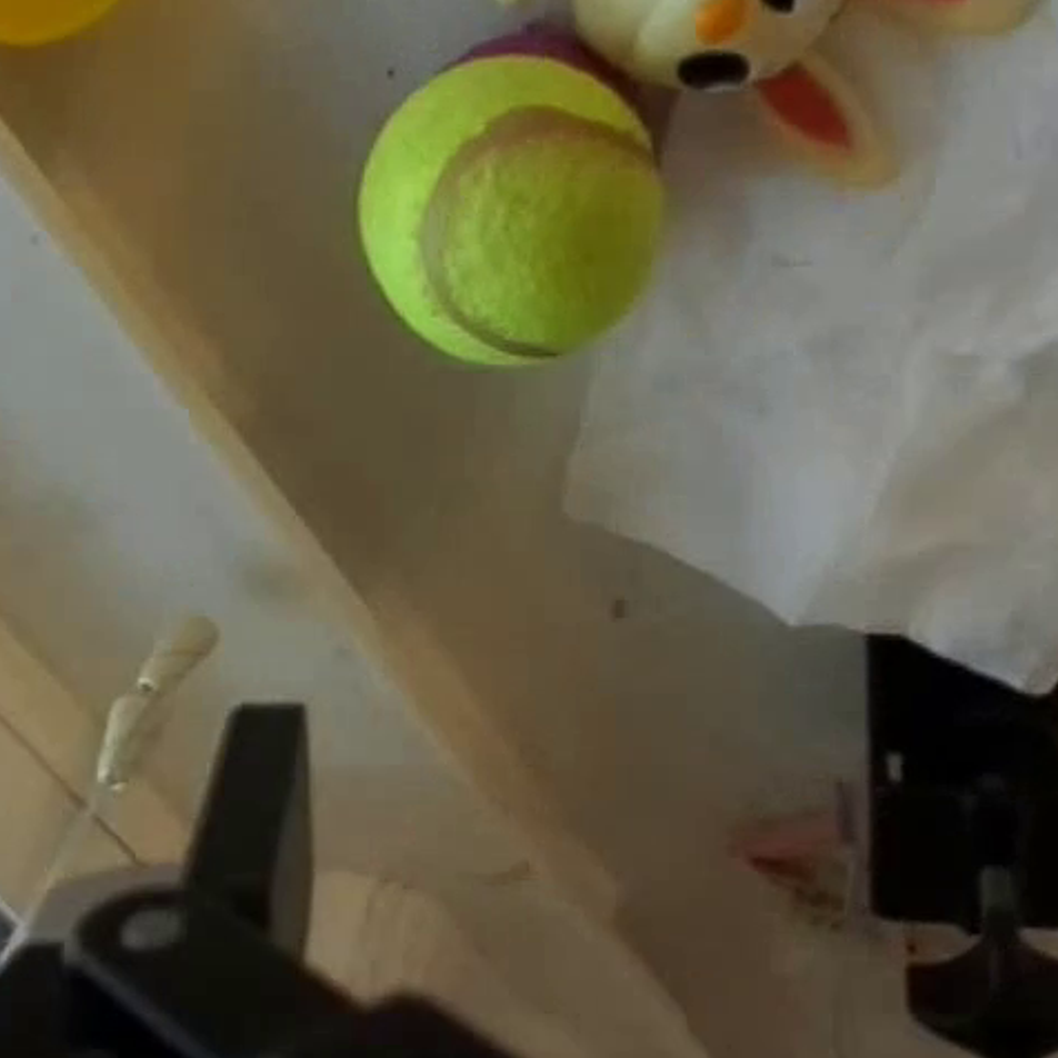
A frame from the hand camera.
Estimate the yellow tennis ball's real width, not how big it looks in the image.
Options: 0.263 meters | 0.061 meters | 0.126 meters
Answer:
0.061 meters
